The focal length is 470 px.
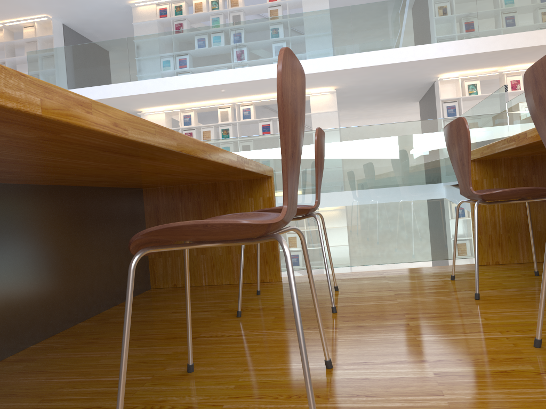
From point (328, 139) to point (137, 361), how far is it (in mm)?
1638

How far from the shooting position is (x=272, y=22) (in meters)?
7.41

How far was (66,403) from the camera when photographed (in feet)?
3.58

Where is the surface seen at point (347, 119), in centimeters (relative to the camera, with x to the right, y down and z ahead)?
(187, -214, 1181)

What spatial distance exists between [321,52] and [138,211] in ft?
18.1

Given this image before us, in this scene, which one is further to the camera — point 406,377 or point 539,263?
point 539,263

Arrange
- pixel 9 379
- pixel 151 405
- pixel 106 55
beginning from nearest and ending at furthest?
1. pixel 151 405
2. pixel 9 379
3. pixel 106 55

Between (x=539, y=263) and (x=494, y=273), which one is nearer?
(x=494, y=273)

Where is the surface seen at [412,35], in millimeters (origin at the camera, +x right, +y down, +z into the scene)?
(2098, -2538, 7088)

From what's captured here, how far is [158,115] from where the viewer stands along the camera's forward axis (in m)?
8.87

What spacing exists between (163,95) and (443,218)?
6.26m

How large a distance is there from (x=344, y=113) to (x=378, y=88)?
2.35 metres

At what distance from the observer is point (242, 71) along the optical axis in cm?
739

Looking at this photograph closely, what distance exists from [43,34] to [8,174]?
9.61 meters

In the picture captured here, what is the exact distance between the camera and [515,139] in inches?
70.9

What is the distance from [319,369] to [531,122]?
203 centimetres

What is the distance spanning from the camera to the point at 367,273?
2.54 metres

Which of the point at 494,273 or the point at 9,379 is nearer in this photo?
the point at 9,379

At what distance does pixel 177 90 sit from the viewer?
762cm

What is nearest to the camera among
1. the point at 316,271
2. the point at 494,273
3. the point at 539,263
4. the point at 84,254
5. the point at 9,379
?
the point at 9,379

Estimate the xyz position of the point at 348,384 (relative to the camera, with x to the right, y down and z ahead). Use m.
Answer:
(0.17, 0.41, 1.07)

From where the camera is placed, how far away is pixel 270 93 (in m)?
8.34

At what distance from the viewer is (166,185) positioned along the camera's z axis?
2511 millimetres
